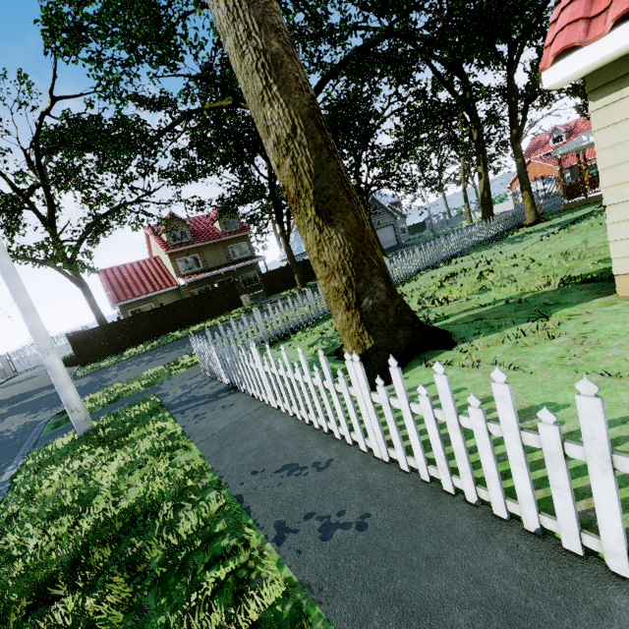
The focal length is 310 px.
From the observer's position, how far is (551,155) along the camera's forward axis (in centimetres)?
4797

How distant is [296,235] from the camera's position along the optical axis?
46.4 meters

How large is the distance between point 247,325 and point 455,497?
7.59m

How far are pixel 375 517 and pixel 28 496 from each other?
5604 millimetres

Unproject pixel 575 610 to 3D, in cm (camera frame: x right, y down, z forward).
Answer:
(130, 148, 157)

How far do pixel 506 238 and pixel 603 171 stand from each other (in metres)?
11.9

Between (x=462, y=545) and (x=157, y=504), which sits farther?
(x=157, y=504)

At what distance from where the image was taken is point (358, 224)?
4.68 m

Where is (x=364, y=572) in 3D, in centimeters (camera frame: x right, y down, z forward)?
(33, 170, 207)

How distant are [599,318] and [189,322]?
77.4ft

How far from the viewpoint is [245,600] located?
6.91 feet

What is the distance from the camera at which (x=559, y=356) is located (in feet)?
12.0

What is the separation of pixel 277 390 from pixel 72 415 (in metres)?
4.98

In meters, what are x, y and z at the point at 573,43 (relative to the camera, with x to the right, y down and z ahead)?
(3.03, -3.17, 3.69)

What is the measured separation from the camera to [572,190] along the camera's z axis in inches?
719

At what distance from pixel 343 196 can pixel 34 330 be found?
652 centimetres

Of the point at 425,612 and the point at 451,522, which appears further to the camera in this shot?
the point at 451,522

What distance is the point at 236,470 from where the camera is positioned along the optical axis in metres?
3.66

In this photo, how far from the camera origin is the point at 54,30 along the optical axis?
1305 centimetres

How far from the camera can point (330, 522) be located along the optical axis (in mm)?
2543

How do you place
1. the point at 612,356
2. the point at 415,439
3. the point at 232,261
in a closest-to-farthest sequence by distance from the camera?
the point at 415,439 < the point at 612,356 < the point at 232,261

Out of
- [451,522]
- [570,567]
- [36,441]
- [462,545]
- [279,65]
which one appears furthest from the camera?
[36,441]
